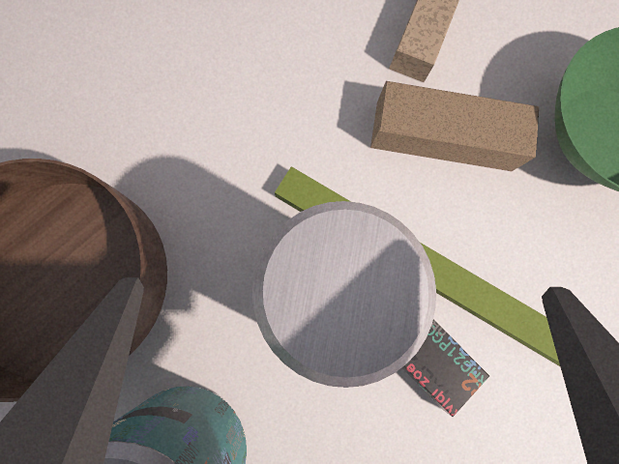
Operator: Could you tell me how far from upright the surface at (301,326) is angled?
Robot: 90 degrees
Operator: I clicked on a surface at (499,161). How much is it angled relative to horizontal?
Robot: 90 degrees
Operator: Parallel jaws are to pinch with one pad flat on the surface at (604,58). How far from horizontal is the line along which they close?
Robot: 31 degrees
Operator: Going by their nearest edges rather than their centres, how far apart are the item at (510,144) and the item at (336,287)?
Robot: 7.0 centimetres
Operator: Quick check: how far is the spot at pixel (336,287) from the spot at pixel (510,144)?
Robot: 17.3 centimetres
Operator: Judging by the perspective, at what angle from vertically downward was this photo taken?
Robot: 10 degrees
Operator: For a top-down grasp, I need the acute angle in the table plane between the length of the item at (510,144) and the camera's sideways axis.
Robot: 9 degrees
